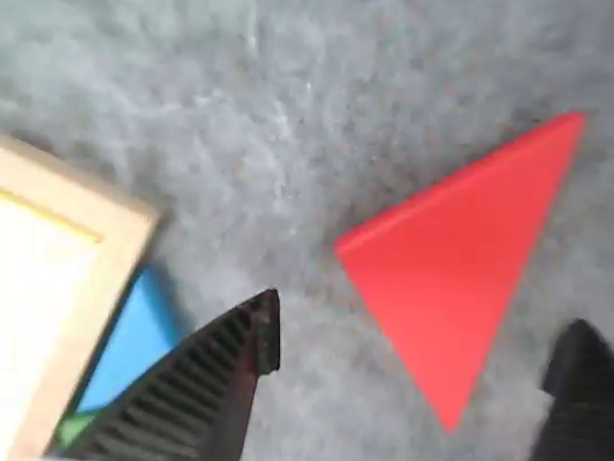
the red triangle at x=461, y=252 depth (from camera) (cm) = 13.4
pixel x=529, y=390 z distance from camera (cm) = 15.6
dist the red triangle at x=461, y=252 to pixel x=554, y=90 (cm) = 4.6
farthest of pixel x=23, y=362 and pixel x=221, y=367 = pixel x=23, y=362
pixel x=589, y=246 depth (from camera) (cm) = 14.1
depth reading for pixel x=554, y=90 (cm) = 12.8
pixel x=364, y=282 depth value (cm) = 13.6
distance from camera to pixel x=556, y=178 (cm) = 12.8
